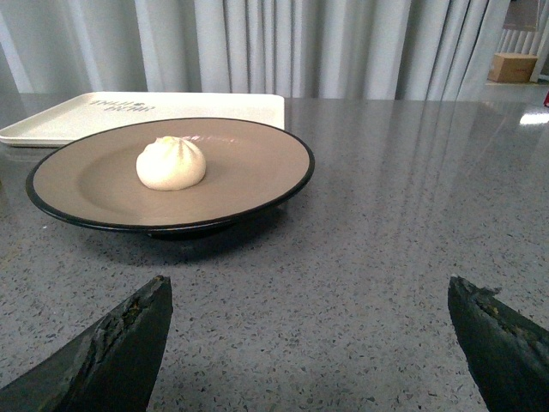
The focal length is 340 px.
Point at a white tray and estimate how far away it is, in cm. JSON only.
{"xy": [111, 110], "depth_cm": 58.8}
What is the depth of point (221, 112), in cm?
58.3
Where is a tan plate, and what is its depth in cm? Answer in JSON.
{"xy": [249, 164], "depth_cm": 32.9}
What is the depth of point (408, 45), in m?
0.664
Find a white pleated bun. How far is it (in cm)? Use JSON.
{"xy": [171, 164], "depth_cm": 27.3}
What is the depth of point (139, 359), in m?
0.082
